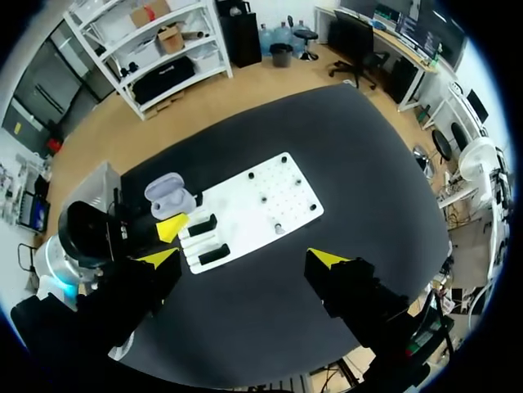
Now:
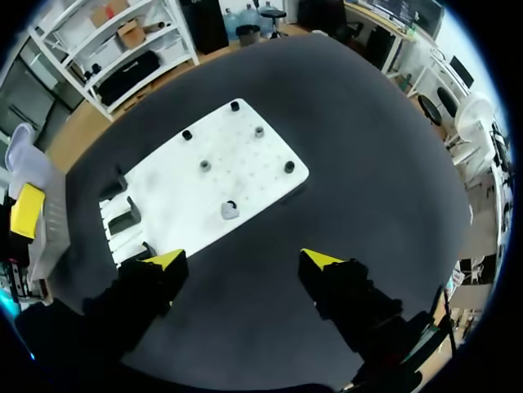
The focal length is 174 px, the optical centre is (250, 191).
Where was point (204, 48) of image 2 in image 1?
[239, 62]
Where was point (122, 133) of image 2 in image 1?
[189, 156]
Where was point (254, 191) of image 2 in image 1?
[291, 219]
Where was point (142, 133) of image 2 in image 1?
[210, 163]
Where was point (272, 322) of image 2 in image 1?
[292, 297]
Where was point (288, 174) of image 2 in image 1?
[312, 211]
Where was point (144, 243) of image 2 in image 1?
[224, 244]
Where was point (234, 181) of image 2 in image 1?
[281, 211]
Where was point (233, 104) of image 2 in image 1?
[283, 158]
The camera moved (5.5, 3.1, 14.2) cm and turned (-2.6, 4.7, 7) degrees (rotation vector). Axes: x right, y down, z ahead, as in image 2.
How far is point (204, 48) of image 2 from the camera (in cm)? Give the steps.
In image 1: (239, 62)
Lens distortion: too large to triangulate
Estimated depth ~ 140.5 cm
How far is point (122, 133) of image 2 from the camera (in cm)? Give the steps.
In image 1: (189, 156)
Lens distortion: too large to triangulate
Estimated depth ~ 26.4 cm
